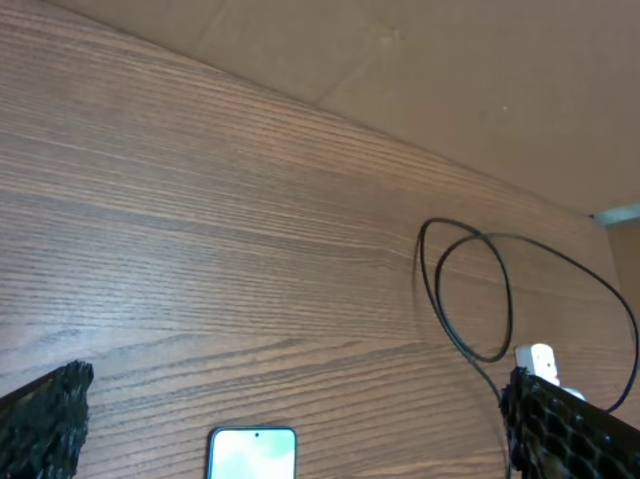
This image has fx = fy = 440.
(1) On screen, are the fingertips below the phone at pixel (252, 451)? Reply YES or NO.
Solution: NO.
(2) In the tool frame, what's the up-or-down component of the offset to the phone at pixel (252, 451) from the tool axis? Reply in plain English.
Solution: Viewed through the wrist-mounted camera, the phone at pixel (252, 451) is displaced vertically from the gripper's boresight by 9 in down.
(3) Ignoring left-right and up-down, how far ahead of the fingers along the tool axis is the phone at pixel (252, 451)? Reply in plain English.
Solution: For the fingertips to be even with the phone at pixel (252, 451), the arm must advance 6 in.
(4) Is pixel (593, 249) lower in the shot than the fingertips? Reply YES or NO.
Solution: NO.
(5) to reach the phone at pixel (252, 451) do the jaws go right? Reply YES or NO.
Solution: NO
